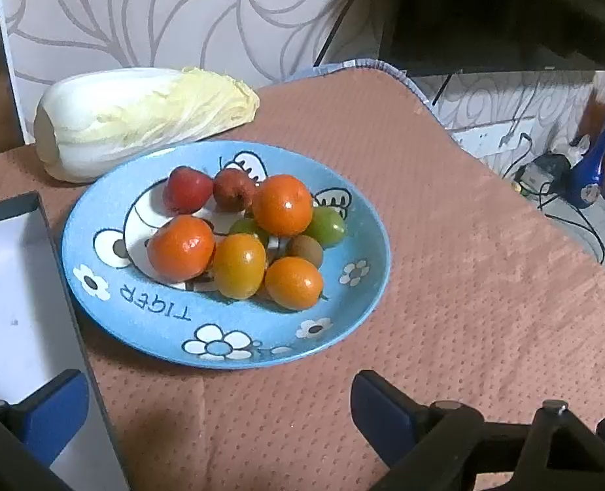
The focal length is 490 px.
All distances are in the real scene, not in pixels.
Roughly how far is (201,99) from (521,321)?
295 millimetres

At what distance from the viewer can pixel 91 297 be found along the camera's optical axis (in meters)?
0.248

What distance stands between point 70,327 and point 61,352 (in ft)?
0.056

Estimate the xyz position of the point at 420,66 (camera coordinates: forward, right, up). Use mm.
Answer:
(632, 169, 245)

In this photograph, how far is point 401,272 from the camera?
0.327 metres

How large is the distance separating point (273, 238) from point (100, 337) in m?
0.120

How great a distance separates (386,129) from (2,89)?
374 mm

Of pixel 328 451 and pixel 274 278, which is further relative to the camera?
pixel 274 278

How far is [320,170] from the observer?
35.2 centimetres

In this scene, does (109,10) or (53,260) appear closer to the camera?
(53,260)

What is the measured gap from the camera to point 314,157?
41.8 centimetres

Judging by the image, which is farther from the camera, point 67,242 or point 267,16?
point 267,16

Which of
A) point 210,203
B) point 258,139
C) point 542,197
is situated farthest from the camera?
point 542,197

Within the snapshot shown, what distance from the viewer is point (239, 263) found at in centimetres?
27.2

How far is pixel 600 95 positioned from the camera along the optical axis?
46.93 inches

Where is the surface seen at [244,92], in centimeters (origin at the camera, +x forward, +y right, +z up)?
(42.1, -4.8, 13.7)

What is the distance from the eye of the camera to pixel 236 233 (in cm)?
28.1

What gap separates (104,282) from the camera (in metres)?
0.272

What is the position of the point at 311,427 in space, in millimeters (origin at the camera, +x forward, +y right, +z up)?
(235, 6, -91)

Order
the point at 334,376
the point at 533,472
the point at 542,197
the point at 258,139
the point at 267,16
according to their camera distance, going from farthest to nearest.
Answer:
1. the point at 542,197
2. the point at 267,16
3. the point at 258,139
4. the point at 334,376
5. the point at 533,472

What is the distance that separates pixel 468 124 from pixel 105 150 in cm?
77.5

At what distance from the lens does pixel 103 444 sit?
0.679ft

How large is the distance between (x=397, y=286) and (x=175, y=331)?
0.478 ft
